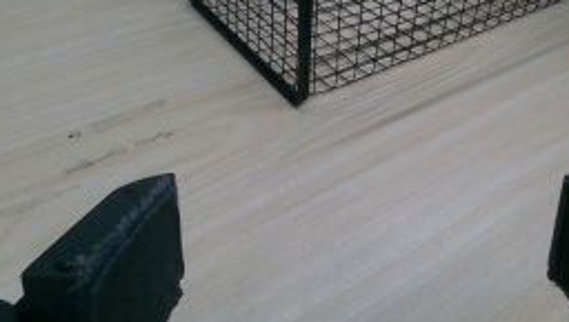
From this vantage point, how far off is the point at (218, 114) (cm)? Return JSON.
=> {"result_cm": 25.8}
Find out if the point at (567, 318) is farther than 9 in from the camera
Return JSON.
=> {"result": false}
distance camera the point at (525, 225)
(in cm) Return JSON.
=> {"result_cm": 19.8}
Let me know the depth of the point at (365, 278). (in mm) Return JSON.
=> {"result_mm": 184}
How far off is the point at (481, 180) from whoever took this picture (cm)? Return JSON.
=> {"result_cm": 21.7}
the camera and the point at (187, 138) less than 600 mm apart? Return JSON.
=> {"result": true}
